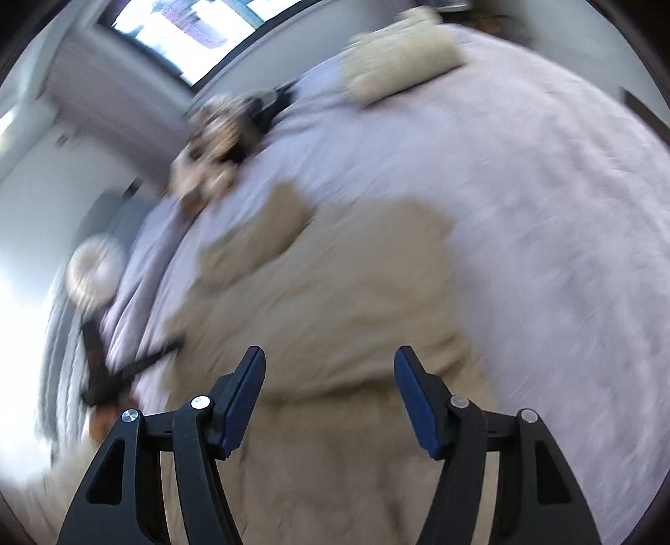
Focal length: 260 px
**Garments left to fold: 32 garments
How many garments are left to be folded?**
32 garments

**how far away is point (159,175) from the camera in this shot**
173.0 centimeters.

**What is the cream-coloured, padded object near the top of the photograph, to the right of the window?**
It appears to be a small cushion or pillow.

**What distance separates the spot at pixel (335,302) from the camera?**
The camera is 24.7 centimeters from the spot at pixel (335,302).

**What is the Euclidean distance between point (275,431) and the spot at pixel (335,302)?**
14.3 centimeters

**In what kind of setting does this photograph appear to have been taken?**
It appears to have been taken in a bedroom, above a bed with a pale lavender cover.

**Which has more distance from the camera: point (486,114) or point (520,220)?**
Point (486,114), by depth.

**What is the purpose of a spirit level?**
A spirit level is used to check whether a surface is truly horizontal or vertical.

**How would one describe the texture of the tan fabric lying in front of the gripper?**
Soft and wrinkled

